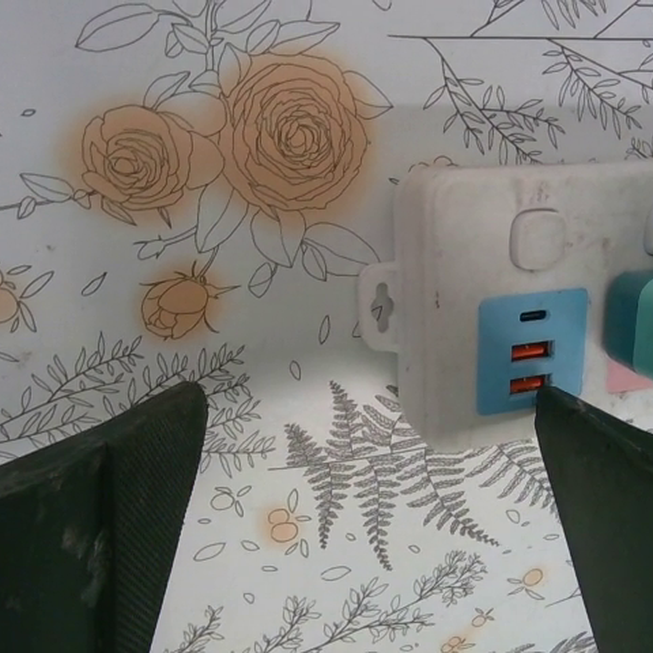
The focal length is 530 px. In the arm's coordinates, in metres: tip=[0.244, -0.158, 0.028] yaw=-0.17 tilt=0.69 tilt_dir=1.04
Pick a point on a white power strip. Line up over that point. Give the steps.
White power strip: at (487, 231)
Spot straight below the gripper: (350, 372)
Gap right in the picture: about 0.028 m
Gap up in the picture: about 0.045 m
Picture right, in the arm's axes = (cos(yaw), sin(yaw)) = (cos(-0.17), sin(-0.17)) = (0.986, -0.169)
Picture up, in the arm's axes = (-sin(yaw), cos(yaw)) = (0.169, 0.986)
Move = gap right * picture right + gap up * picture up = 0.028 * (0.986, -0.169) + 0.045 * (0.169, 0.986) = (0.035, 0.040) m
Goal = tip + move = (0.244, -0.158) + (0.035, 0.040) = (0.279, -0.118) m
Length of the move = sqrt(0.035^2 + 0.040^2) = 0.053 m
Already lined up (within 0.02 m)? 0.053 >= 0.02, so no
